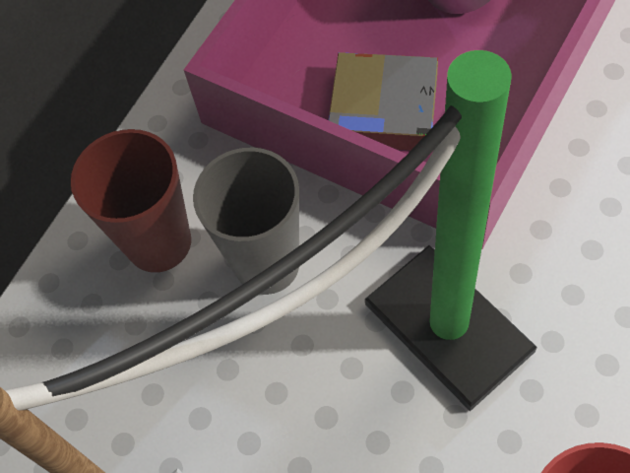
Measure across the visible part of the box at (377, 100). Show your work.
Actual size ≈ 8.3 cm
Endpoints: (332, 96), (434, 105)
Apparent size = √((434 - 332)² + (105 - 96)²) = 102 px
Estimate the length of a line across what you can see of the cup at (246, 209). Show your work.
Actual size ≈ 7.1 cm
Endpoints: (208, 234), (296, 177)
Apparent size = √((296 - 208)² + (234 - 177)²) = 105 px
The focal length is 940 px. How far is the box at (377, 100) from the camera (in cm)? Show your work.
Distance from the camera = focal length · actual size / apparent size = 940 · 8.3 / 102 = 76.5 cm
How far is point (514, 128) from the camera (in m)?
0.770
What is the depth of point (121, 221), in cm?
64.1
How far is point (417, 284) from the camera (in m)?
0.702
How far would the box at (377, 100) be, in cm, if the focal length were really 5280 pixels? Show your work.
Distance from the camera = focal length · actual size / apparent size = 5280 · 8.3 / 102 = 429.6 cm
